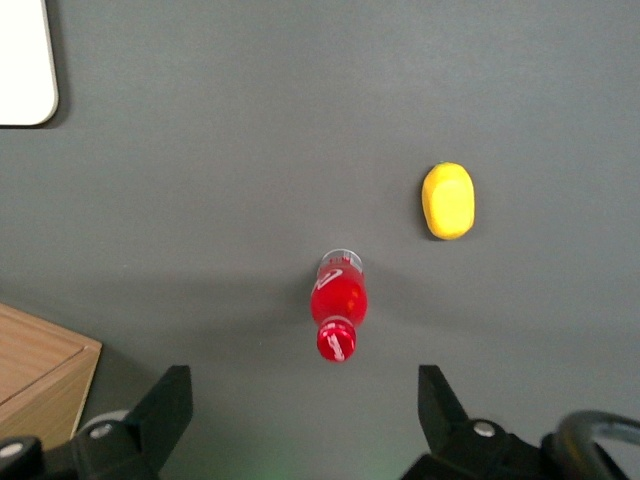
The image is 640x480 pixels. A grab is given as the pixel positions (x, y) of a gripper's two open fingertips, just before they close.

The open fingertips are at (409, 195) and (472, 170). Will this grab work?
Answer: Yes

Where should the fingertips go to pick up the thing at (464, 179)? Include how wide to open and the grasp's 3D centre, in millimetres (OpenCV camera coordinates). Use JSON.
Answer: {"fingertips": [[411, 203], [475, 197]], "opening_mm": 70, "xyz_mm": [130, -44, 423]}

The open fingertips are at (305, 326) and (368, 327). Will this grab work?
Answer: Yes

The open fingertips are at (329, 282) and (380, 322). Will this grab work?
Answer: No

